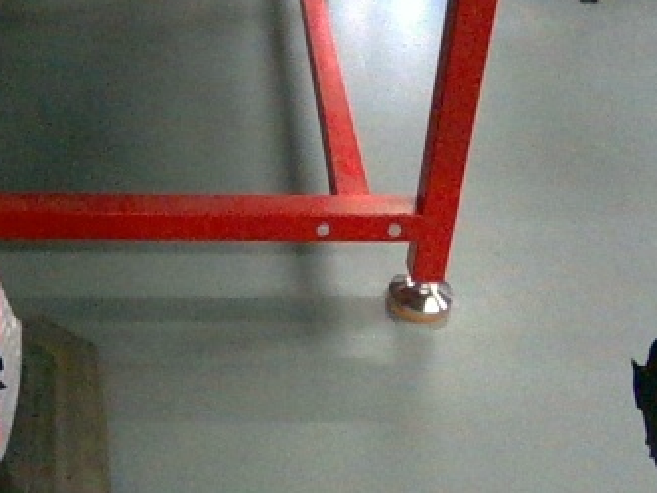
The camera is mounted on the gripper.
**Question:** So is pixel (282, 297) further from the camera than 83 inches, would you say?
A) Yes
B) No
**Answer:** B)

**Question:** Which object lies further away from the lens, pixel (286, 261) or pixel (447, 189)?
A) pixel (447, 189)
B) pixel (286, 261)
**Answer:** B)

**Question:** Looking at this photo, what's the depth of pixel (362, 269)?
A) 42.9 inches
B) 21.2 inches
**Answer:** A)

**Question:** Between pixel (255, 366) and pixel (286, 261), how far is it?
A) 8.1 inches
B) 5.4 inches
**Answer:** A)

